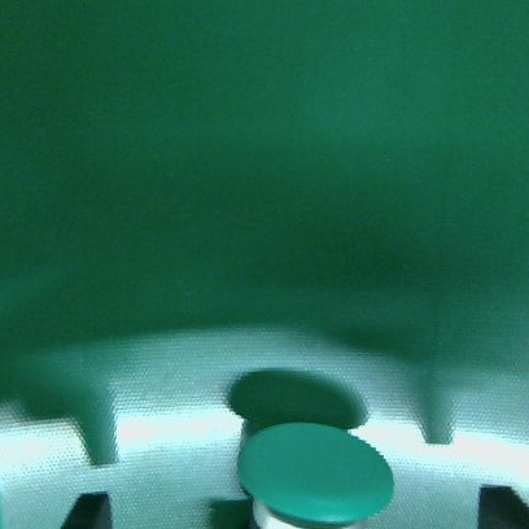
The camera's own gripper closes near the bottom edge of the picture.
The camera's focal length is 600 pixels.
Judging by the wrist camera, the tool tip reaches alignment with the green-capped button at pixel (314, 473) by moving up.
